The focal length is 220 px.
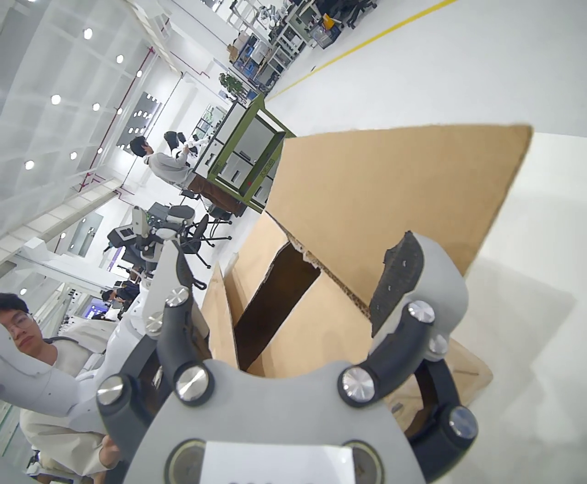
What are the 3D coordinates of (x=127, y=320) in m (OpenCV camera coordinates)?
(-0.340, 0.187, 0.464)

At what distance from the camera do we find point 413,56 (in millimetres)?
1661

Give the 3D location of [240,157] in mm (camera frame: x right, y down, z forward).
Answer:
(-377, -644, 1844)

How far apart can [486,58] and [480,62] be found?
0.032 m

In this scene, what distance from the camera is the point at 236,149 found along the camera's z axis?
1.816 metres

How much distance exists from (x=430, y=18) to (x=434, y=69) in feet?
2.870

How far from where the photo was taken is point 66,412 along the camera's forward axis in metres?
0.432

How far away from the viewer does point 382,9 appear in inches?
105.80

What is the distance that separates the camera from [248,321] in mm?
325

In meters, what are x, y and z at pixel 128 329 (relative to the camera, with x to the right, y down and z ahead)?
(-0.335, 0.204, 0.457)

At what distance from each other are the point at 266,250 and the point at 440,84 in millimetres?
1700

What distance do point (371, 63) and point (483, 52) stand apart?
1.302 metres

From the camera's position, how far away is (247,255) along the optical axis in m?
0.362

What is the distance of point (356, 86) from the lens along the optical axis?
216.7 cm

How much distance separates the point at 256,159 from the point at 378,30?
93.18 inches

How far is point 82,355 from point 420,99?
7.192 ft

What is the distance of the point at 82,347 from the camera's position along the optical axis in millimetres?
771

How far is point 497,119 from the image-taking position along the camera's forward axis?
905 millimetres
